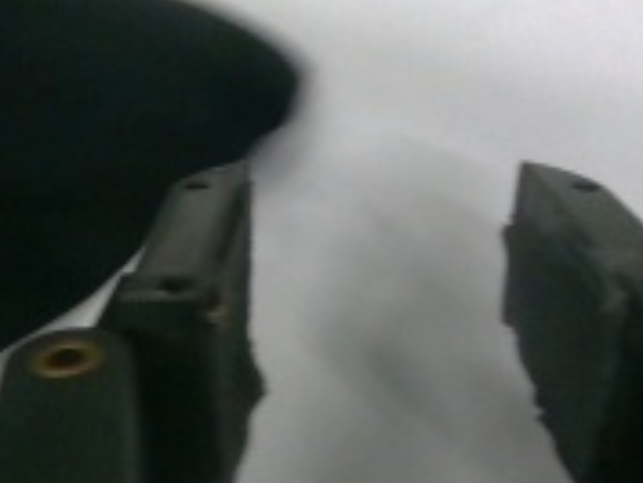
Operator: From where this photo was taken, how far away is the spot at (481, 295)? Roughly is fine.
Robot: ~136 mm
Operator: i need the depth for the spot at (528, 118)
Roughly is fine.
Robot: ~146 mm
Operator: What's the depth to the spot at (343, 281)? Roughly is fine.
Robot: ~136 mm
